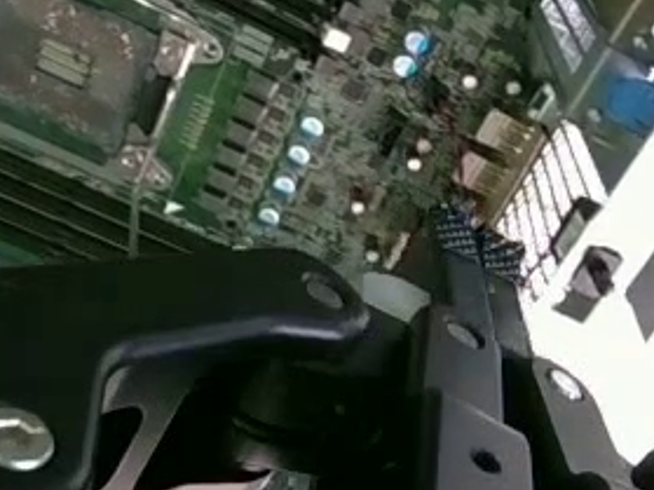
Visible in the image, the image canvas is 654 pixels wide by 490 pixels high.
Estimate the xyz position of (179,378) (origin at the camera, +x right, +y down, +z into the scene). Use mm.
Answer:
(-15, 14, 97)

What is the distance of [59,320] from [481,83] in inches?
10.85

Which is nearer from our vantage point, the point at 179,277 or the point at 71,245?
the point at 179,277

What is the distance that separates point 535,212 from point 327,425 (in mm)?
190

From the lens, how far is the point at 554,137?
311mm

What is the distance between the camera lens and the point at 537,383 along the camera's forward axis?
0.120m

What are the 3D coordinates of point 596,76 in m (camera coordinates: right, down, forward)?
(0.067, -0.042, 0.232)

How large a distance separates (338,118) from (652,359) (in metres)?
0.184

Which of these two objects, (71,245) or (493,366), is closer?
(493,366)

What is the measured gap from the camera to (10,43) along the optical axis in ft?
1.154

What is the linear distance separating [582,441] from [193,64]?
26.9cm

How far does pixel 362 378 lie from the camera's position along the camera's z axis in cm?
11.0

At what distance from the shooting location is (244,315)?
102mm

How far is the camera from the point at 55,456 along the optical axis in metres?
0.074

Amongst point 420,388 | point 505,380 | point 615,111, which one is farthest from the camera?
point 615,111

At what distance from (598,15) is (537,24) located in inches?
2.72

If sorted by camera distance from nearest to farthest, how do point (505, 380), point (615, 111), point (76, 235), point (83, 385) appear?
point (83, 385) < point (505, 380) < point (615, 111) < point (76, 235)

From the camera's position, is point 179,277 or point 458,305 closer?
point 179,277

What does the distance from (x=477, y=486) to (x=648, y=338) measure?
0.296 metres

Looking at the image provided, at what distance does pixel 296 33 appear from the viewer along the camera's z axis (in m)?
0.343

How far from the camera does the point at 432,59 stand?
343mm

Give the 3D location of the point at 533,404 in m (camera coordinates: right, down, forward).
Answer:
(0.027, 0.021, 0.118)

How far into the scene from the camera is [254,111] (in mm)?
352
